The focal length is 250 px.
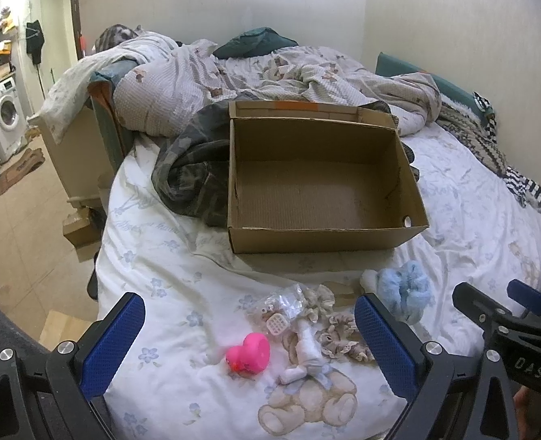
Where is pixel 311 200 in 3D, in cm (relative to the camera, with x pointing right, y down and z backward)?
(7.1, -3.3, -42.6)

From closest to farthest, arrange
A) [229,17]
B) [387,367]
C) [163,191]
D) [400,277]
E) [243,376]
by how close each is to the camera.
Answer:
[387,367] → [243,376] → [400,277] → [163,191] → [229,17]

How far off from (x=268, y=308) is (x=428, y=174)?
578 millimetres

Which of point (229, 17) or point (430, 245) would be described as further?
point (229, 17)

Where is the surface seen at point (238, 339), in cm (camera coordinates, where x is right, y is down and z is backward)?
(-3.5, 14.2, -27.0)

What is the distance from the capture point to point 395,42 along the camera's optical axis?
48.73 inches

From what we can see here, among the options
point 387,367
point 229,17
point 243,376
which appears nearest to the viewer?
point 387,367

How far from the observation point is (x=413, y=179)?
1.133 ft

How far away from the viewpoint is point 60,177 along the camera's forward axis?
77.7 cm

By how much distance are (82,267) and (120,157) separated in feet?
1.89

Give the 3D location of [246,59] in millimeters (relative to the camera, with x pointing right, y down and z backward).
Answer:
(-129, -993, -1312)

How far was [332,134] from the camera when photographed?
396mm

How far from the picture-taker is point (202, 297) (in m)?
0.30

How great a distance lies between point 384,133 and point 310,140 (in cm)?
13.6

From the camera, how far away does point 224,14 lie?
1223 mm

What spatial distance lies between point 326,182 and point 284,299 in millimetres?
245

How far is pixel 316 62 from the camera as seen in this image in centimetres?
101.1

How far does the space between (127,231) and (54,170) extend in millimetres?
1634

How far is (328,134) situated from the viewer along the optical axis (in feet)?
1.30

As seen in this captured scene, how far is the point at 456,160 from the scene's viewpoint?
2.291 feet

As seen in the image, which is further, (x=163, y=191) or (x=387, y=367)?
(x=163, y=191)

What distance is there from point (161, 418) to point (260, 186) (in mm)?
378

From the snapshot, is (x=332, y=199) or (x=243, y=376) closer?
(x=243, y=376)
